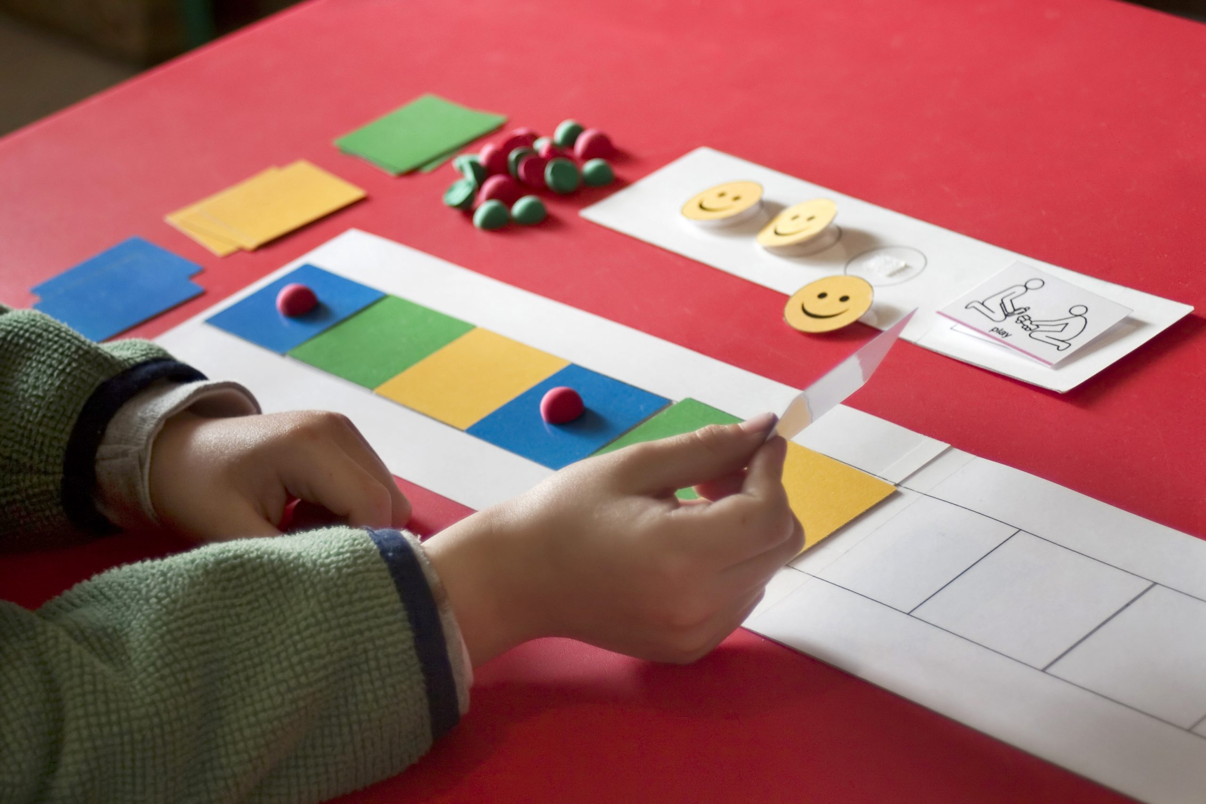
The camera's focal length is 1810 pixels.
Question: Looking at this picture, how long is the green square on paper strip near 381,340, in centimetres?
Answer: 8.5cm

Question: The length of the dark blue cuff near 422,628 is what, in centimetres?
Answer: 7.2cm

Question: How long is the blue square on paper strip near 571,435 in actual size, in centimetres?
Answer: 8.5cm

